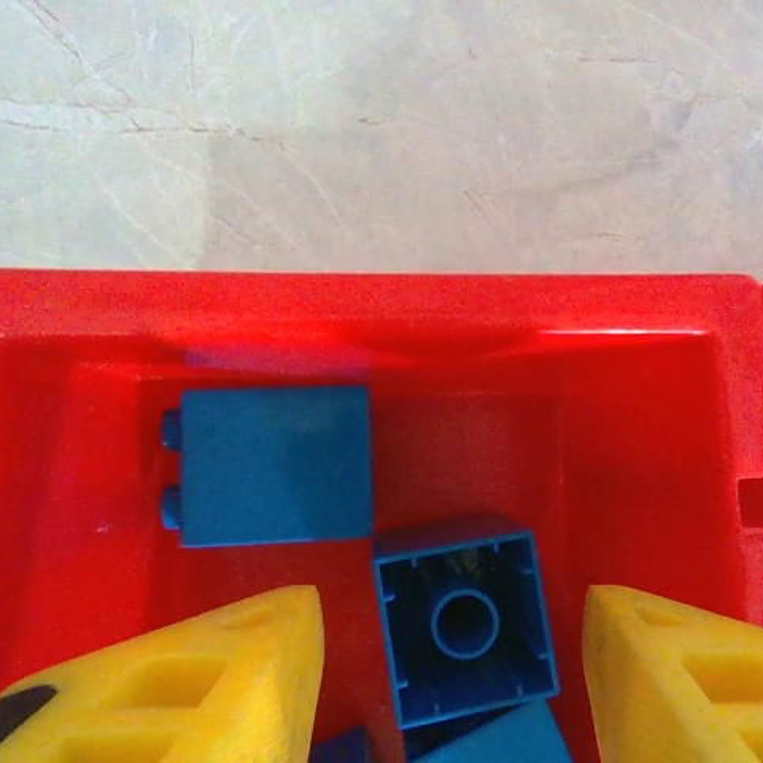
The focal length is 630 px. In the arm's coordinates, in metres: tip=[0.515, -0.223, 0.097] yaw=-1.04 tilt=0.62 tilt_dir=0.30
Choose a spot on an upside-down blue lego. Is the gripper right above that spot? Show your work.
Upside-down blue lego: pixel (463, 620)
Spot straight below the gripper: (425, 584)
Offset right in the image ~ 0.008 m
Offset up in the image ~ -0.008 m
Image right, in the arm's axes = (cos(yaw), sin(yaw)) = (cos(-1.04), sin(-1.04)) = (0.506, -0.862)
Image up, in the arm's axes = (-sin(yaw), cos(yaw)) = (0.862, 0.506)
Move = offset right * image right + offset up * image up = 0.008 * (0.506, -0.862) + (-0.008) * (0.862, 0.506) = (-0.003, -0.011) m
New position = tip + move = (0.515, -0.223) + (-0.003, -0.011) = (0.512, -0.234) m
Distance to move = sqrt((-0.003)**2 + (-0.011)**2) = 0.011 m
Lined up (within 0.02 m)? 0.011 < 0.02, so yes
